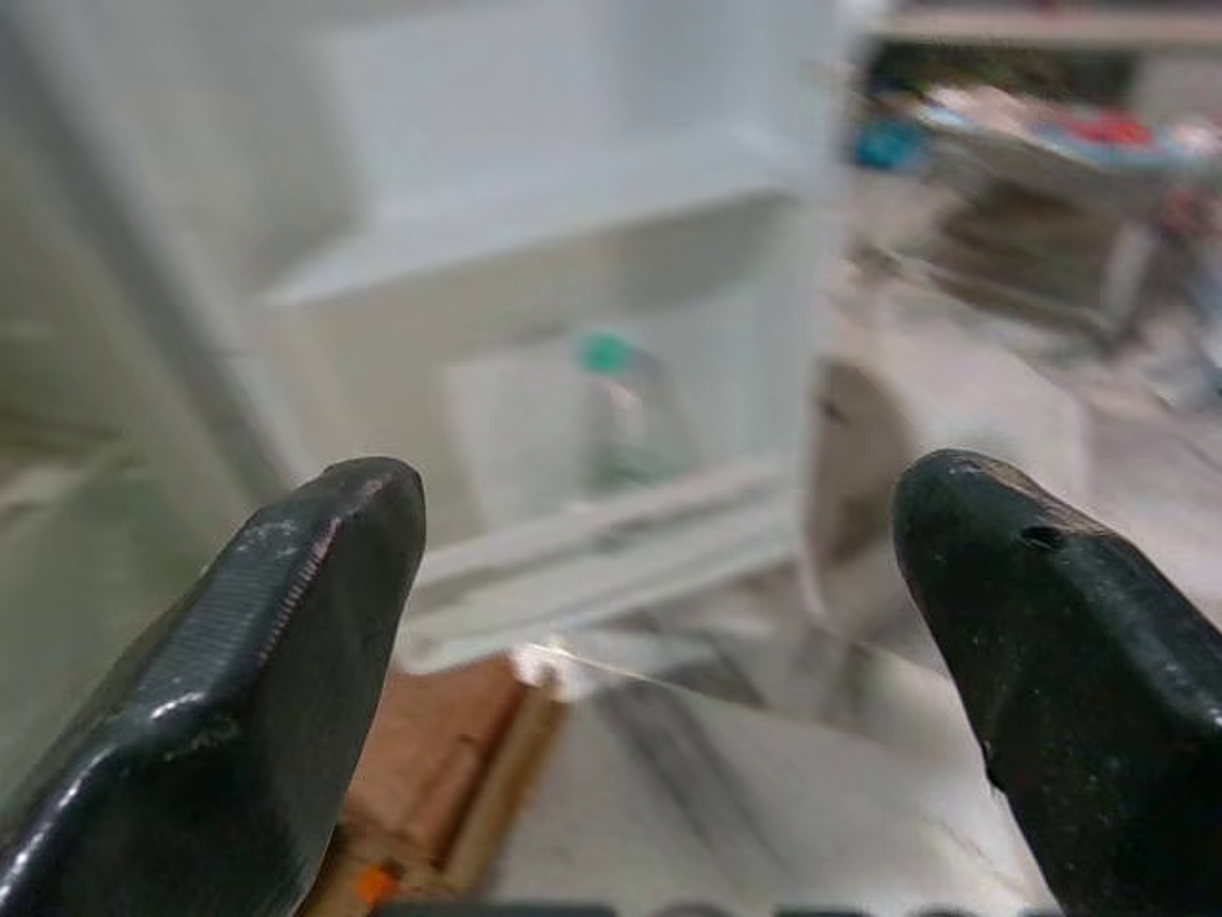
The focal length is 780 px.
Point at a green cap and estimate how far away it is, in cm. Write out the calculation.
Location: (604, 352)
Edge pixels: (581, 353), (631, 353)
Size in pixels = 631 - 581 = 50 px
True size ~ 3.9 cm
Distance from the camera = focal length * true size / size in pixels = 780 * 3.9 / 50 = 60.8 cm
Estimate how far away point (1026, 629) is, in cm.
7.3
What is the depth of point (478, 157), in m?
0.47
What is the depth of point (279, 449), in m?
0.47
